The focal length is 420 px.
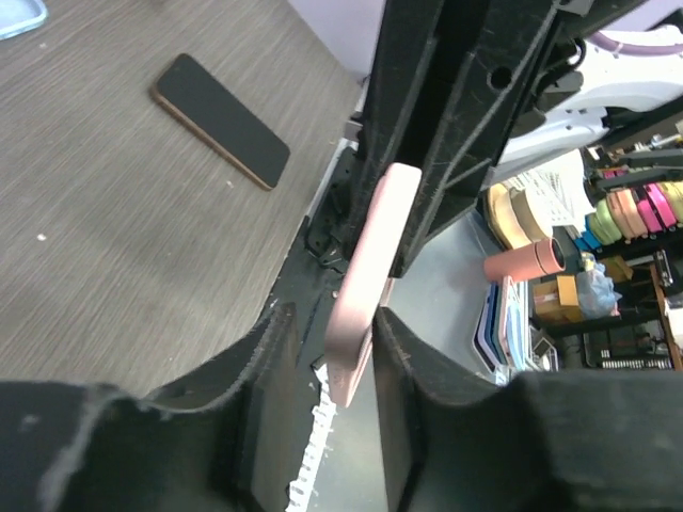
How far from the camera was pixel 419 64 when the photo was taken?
15.6 centimetres

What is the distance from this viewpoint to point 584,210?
1.26 meters

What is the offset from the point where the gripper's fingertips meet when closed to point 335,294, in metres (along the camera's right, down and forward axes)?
(-0.005, 0.026, 0.355)

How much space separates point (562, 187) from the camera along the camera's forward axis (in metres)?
1.18

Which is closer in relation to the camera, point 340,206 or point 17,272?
point 17,272

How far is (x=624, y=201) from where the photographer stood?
3.86 m

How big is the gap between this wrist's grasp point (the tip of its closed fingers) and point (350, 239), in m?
0.03

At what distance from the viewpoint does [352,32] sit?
687 mm

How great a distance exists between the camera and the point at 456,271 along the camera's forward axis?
0.74m

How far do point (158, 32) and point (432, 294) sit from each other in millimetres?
504

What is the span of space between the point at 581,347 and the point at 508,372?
3422 millimetres

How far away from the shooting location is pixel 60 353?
295mm

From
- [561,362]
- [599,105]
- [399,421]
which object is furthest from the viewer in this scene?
[561,362]

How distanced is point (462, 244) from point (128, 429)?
2.606ft

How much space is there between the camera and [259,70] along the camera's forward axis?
1.762 ft

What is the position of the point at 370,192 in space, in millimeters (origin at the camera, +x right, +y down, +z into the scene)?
(10, -24, 151)

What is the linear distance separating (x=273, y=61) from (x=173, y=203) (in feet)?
0.92

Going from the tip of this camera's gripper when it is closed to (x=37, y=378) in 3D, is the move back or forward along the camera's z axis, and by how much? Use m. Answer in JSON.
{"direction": "forward", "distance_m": 0.133}

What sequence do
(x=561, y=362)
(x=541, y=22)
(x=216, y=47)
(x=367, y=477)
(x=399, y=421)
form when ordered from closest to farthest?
1. (x=399, y=421)
2. (x=541, y=22)
3. (x=367, y=477)
4. (x=216, y=47)
5. (x=561, y=362)

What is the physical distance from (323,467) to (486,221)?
65.0cm

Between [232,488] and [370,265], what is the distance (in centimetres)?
7.5

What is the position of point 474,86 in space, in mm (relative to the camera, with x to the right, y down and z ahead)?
(48, -62, 151)

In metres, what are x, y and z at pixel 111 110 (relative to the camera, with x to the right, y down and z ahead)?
(-0.210, -0.135, 0.377)

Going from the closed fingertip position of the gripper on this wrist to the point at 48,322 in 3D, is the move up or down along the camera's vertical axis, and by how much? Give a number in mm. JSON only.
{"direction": "down", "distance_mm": 28}

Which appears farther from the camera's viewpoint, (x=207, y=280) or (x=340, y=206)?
(x=340, y=206)

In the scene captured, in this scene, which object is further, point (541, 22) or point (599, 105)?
point (599, 105)

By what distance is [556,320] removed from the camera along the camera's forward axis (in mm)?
3124
